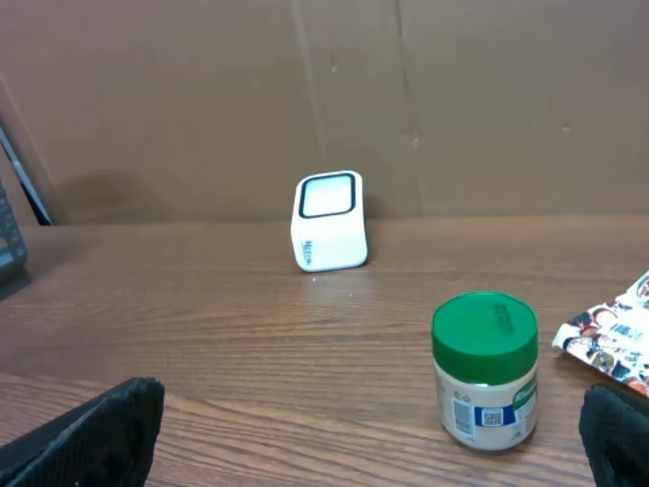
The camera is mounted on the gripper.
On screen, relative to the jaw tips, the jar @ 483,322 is higher.
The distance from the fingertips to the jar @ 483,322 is 194 mm.
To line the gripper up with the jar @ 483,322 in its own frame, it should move 68 mm right and 90 mm down.
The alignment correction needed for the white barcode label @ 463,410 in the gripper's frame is 55 mm right and 138 mm down.
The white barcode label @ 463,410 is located 199 mm from the end effector's fingertips.
